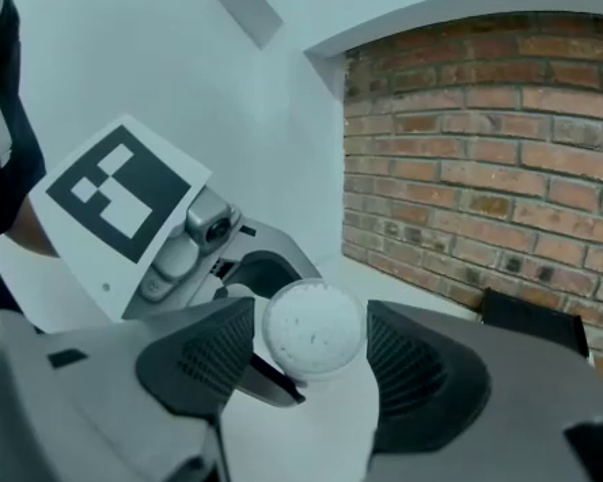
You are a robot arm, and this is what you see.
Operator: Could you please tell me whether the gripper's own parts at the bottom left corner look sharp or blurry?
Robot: They look blurry.
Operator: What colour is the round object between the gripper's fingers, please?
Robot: It is white.
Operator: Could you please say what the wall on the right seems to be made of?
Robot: It seems to be made of bricks.
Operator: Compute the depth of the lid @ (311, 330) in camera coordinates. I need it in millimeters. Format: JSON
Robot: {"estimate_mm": 121}
